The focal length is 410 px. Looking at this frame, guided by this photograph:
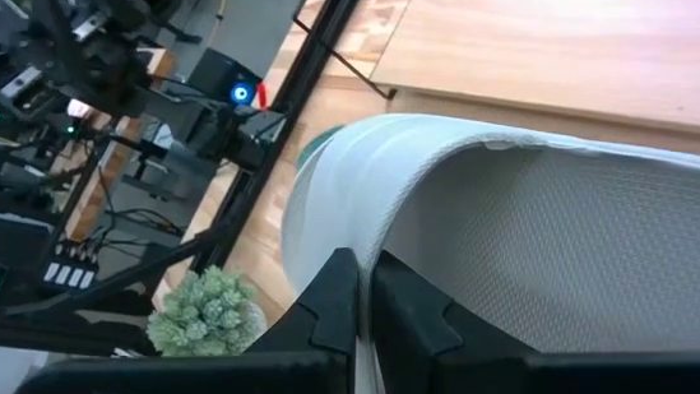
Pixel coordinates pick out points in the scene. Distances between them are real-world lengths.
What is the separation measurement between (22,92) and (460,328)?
1.332ft

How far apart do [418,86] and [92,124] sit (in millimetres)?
1537

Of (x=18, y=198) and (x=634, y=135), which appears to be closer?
(x=634, y=135)

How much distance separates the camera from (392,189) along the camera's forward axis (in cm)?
10.0

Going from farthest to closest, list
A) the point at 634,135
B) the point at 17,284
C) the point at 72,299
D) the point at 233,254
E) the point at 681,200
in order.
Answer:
the point at 17,284, the point at 233,254, the point at 72,299, the point at 634,135, the point at 681,200

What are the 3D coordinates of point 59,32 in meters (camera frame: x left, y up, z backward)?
(0.244, 0.138, -0.333)

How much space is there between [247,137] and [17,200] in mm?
1355

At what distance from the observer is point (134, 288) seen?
0.63 metres

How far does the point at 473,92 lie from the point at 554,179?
0.31 m

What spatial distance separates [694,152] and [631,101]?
0.192 ft

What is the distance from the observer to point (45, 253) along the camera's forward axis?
1.49 metres

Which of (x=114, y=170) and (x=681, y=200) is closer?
(x=681, y=200)

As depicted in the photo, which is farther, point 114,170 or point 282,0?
point 282,0

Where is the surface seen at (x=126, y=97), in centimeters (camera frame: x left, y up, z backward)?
(24.8, 11.1, -44.7)

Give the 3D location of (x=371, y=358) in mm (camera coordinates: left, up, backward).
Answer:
(-5, -38, -98)

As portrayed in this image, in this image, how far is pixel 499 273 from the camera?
0.15 metres

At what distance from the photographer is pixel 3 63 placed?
0.32 metres

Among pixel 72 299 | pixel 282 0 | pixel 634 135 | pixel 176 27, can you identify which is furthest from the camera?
pixel 176 27

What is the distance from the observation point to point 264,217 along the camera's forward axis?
0.67m

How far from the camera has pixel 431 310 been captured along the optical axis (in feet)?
0.24

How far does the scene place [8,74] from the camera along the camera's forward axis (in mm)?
325

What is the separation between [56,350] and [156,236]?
109.8 centimetres

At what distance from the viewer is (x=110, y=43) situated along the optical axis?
36.2 cm
